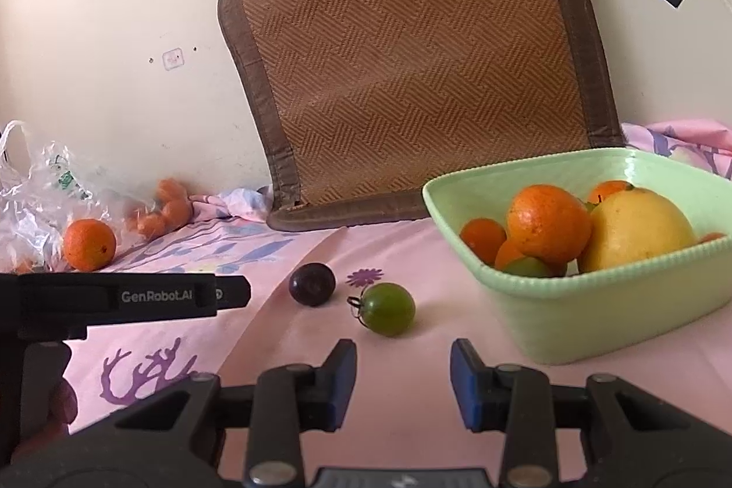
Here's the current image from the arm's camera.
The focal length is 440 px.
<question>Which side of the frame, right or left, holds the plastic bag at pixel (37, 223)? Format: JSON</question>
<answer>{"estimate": "left"}</answer>
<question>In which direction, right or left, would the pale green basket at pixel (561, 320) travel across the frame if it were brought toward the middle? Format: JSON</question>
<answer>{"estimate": "left"}</answer>
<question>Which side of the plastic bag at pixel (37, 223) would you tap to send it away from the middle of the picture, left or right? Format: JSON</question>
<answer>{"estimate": "right"}</answer>
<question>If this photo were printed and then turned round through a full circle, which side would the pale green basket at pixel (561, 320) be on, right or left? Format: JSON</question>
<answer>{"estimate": "right"}</answer>
